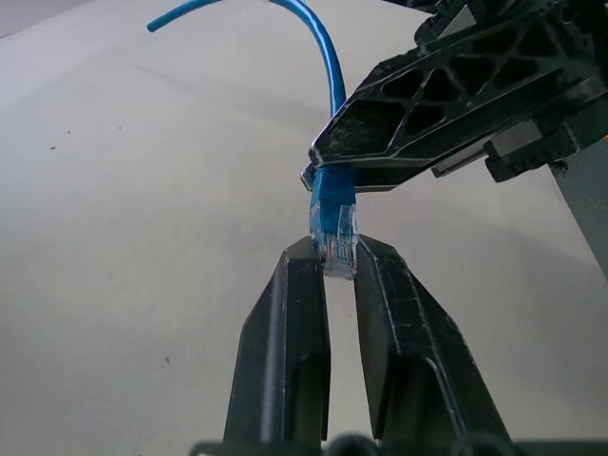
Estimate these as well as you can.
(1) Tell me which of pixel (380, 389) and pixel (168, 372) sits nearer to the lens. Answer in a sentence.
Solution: That would be pixel (380, 389).
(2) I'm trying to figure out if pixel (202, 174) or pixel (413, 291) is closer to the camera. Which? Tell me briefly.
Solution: Pixel (413, 291), I think.
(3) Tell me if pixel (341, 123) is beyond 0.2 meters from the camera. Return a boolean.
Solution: False
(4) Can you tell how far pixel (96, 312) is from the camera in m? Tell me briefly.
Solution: Roughly 0.141 meters.
